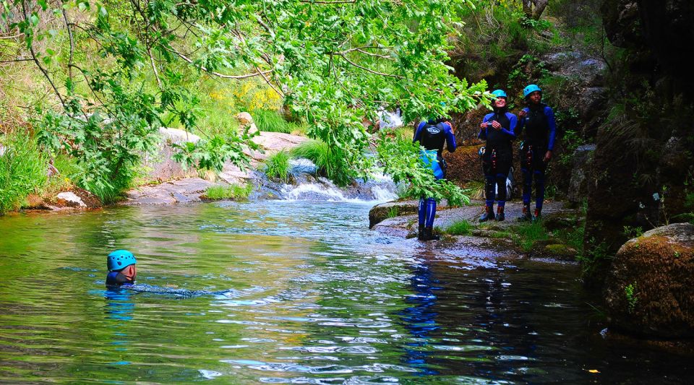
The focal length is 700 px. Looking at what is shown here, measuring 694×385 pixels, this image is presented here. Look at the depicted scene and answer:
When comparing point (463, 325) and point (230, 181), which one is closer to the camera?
point (463, 325)

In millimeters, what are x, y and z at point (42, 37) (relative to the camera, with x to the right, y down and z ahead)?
(-2325, -1186, 5305)

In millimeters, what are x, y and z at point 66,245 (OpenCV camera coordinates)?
(-4295, 807, 10633)

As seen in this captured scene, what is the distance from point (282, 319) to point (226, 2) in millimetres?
2950

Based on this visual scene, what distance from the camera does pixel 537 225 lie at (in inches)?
438

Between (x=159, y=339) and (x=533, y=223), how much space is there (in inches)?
297

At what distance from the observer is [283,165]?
73.8 feet

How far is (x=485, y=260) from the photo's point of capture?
1000cm

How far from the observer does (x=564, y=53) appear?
53.2 feet

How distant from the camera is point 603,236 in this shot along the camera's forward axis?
7910 millimetres

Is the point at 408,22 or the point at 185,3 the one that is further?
the point at 408,22

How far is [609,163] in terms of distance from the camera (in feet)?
26.1

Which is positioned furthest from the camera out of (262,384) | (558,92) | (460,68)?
(460,68)

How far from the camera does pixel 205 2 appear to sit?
6410 mm

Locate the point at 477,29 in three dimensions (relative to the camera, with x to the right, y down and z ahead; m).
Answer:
(3.44, -4.28, 18.31)

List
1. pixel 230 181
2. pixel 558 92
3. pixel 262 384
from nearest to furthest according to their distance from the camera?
pixel 262 384 → pixel 558 92 → pixel 230 181

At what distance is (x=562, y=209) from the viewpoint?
40.8 feet

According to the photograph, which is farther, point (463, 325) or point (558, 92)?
point (558, 92)

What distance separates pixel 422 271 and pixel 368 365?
430cm

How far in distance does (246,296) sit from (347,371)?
2.75 m

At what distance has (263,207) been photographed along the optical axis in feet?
61.6

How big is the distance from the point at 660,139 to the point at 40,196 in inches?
531

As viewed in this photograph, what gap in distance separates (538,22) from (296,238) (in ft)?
30.0
